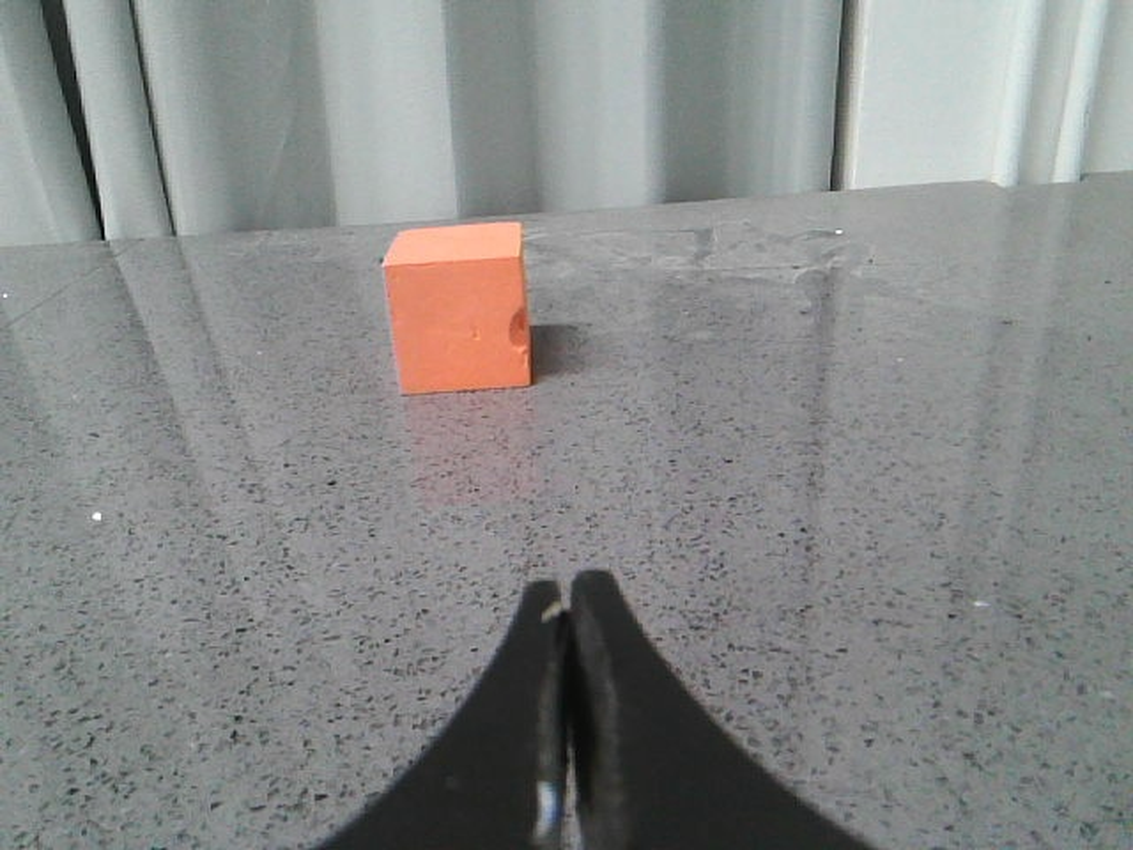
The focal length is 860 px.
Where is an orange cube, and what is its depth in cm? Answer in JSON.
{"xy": [454, 278], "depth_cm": 37.8}
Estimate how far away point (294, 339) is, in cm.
48.1
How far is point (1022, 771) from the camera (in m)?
0.190
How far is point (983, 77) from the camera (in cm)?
67.0
